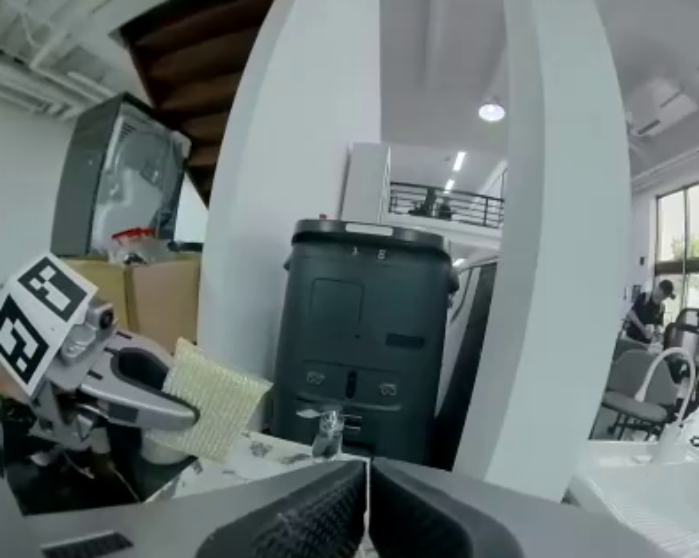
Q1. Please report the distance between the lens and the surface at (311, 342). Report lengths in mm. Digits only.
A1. 823

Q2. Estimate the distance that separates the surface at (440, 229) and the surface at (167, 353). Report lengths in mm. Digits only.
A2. 5748

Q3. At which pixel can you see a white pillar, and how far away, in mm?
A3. (556, 224), 420 mm

